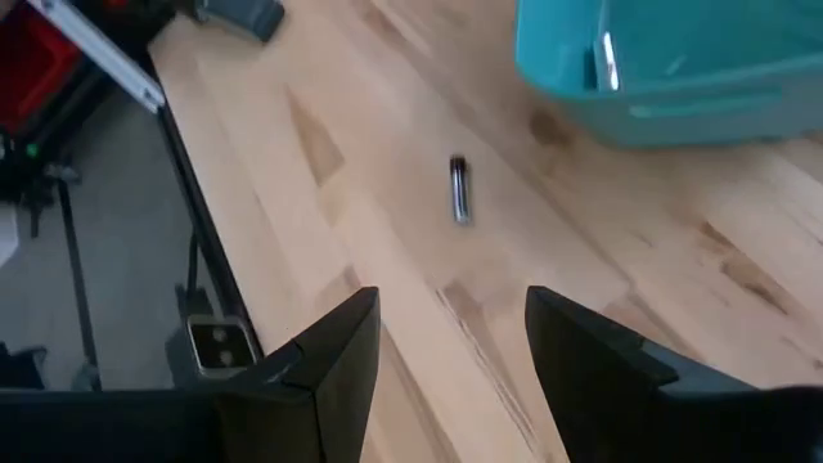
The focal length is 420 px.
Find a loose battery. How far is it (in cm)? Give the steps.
Position in the image: (459, 189)
Edge pixels: (457, 155), (463, 225)
Size in the image = √((463 - 457)² + (225 - 155)²) = 70 px
Real size ≈ 4.5 cm
Distance = focal length × real size / size in the image = 420 × 4.5 / 70 = 27.0 cm
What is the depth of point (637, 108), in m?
0.169
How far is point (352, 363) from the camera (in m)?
0.075
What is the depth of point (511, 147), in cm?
25.9
